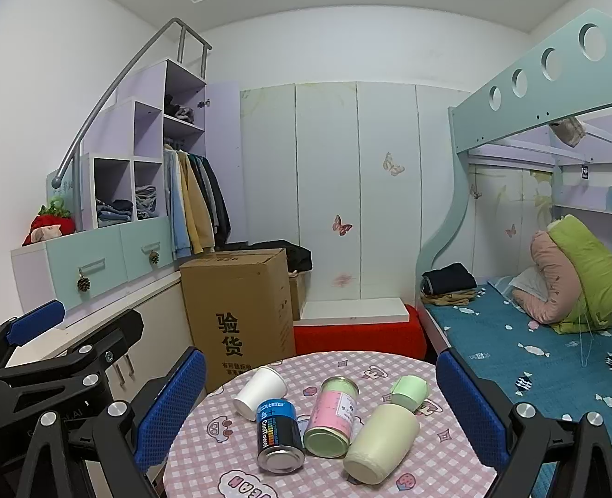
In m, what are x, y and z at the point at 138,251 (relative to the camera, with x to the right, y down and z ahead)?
(-0.727, -0.001, 1.089)

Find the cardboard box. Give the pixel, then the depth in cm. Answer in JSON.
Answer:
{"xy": [239, 311], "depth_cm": 120.0}

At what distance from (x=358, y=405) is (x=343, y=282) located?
1.419 meters

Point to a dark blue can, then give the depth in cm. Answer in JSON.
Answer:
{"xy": [279, 435], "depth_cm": 32.3}

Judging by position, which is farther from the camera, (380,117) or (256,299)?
(380,117)

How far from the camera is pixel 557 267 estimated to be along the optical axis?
40.83 inches

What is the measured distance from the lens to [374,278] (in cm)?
183.7

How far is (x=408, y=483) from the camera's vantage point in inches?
10.41

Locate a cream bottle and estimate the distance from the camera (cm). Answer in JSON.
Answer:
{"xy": [382, 443], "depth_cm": 28.7}

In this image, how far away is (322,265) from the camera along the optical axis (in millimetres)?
1861

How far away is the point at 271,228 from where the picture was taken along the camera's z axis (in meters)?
1.858

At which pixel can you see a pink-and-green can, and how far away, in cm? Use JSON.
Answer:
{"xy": [332, 416], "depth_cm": 35.4}

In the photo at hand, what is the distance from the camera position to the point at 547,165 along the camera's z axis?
4.816 feet

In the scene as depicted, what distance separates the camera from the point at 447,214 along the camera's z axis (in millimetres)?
1683

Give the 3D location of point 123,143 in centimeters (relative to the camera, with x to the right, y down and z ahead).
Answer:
(-82.5, -48.7, 103.1)

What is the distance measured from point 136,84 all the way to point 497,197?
2.378m

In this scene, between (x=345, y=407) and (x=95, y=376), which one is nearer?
(x=95, y=376)

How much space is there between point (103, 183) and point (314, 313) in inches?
53.83

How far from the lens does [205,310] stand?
1.224 metres

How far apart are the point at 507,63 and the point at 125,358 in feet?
9.597

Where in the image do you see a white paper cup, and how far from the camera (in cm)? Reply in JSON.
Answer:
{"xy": [260, 392], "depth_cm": 44.3}

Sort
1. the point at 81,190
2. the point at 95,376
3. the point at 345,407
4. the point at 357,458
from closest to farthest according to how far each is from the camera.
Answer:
the point at 95,376 < the point at 357,458 < the point at 345,407 < the point at 81,190
